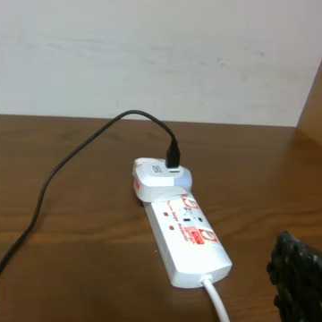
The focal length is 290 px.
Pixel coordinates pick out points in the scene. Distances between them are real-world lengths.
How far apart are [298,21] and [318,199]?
0.375m

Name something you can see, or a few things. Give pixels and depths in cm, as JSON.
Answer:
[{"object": "socket", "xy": [189, 237], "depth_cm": 31.0}]

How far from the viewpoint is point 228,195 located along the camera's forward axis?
0.447 meters

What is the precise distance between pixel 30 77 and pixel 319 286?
575mm

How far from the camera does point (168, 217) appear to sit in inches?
13.08

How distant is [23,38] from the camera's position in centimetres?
49.6

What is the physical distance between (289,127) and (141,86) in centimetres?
38.9

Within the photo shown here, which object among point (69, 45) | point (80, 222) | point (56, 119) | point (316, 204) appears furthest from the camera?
point (56, 119)

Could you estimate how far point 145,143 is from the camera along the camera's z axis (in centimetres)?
54.7

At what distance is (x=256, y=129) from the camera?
710 mm

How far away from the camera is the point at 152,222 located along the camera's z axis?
348 millimetres

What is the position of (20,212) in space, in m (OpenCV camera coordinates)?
(-0.170, 0.062, 0.331)

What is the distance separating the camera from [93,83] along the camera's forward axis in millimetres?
574

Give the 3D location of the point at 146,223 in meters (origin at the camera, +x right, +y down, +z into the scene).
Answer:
(-0.019, 0.077, 0.356)

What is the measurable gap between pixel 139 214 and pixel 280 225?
7.35 inches

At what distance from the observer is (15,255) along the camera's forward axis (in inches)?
10.98

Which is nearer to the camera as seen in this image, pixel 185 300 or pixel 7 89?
pixel 185 300

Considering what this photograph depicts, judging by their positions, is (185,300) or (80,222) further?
(80,222)
